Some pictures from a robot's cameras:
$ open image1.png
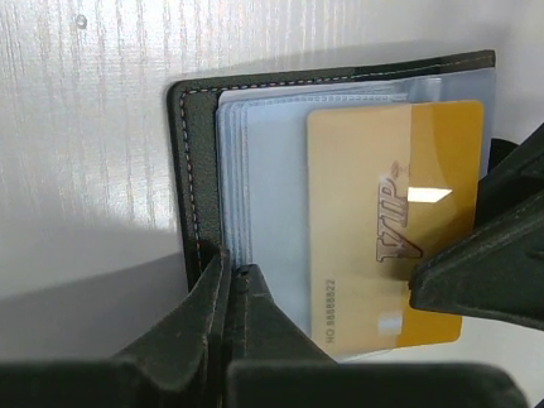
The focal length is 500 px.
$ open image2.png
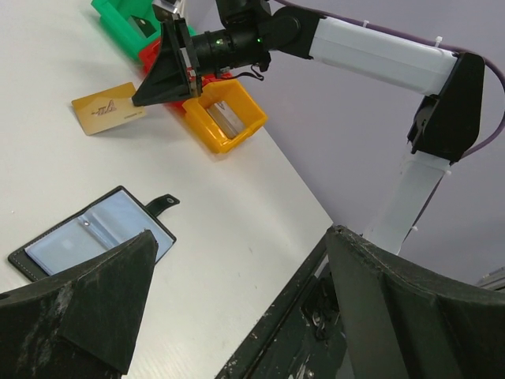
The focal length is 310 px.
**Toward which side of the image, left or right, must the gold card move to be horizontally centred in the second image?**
right

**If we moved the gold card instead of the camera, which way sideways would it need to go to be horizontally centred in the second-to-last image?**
left

